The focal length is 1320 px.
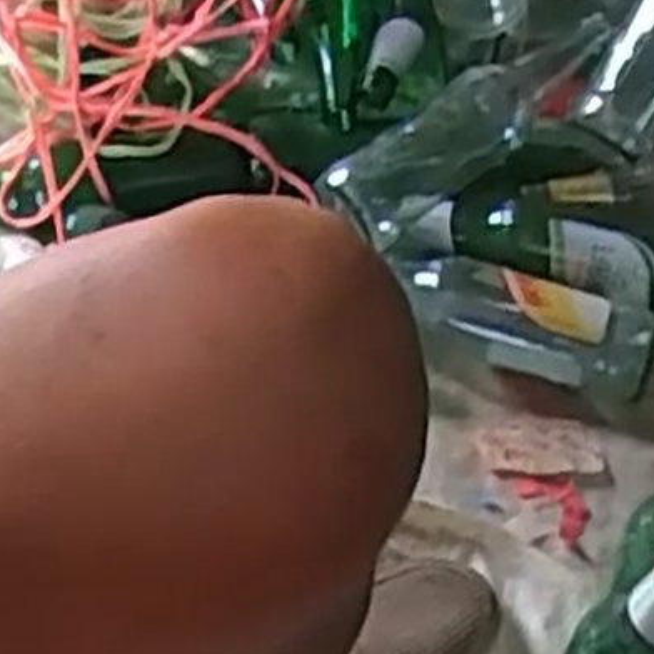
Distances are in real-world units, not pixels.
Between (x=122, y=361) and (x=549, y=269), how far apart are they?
2.396ft

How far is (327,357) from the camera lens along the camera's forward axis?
0.312 metres

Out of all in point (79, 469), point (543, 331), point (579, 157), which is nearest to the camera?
point (79, 469)

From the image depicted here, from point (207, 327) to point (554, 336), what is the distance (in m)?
0.674

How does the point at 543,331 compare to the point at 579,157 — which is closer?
the point at 543,331

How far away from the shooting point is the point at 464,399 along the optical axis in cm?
98.1

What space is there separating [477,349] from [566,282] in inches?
3.35

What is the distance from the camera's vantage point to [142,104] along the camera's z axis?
1015mm

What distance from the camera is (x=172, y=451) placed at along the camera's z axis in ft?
0.990

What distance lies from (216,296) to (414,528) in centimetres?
58.5

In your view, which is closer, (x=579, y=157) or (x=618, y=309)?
(x=618, y=309)

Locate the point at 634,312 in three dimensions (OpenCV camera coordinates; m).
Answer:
(0.228, -0.011, 0.968)

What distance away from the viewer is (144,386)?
306 millimetres

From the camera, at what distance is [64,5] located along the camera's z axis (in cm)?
107.0

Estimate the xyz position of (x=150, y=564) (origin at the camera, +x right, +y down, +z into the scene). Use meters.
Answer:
(-0.039, 0.053, 0.298)

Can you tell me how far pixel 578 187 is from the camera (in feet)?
3.492

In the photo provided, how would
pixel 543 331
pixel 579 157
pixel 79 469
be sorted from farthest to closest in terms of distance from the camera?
pixel 579 157, pixel 543 331, pixel 79 469

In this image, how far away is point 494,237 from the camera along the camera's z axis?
3.396 feet

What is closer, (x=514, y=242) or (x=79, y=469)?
(x=79, y=469)

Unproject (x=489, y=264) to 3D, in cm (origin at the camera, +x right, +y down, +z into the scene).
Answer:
(12.5, -4.8, 101.0)

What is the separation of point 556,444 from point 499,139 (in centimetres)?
25.0

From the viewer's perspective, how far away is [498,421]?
954mm

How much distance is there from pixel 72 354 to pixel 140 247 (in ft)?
0.106
